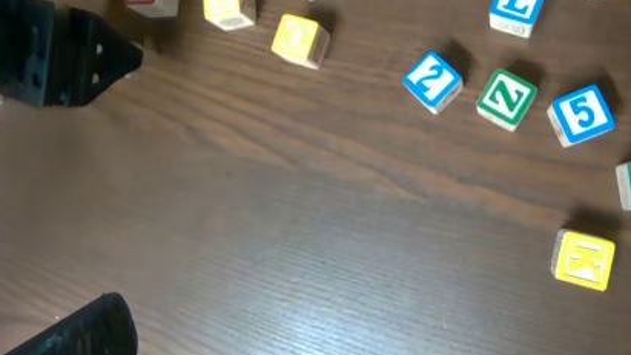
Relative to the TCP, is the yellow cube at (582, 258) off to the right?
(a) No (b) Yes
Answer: b
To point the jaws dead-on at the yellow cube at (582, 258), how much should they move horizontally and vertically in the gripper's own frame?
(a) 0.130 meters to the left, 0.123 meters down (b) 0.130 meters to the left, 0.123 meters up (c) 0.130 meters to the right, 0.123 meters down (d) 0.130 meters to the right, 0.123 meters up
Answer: c
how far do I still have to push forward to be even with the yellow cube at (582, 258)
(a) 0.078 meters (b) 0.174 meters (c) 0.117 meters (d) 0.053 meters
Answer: b
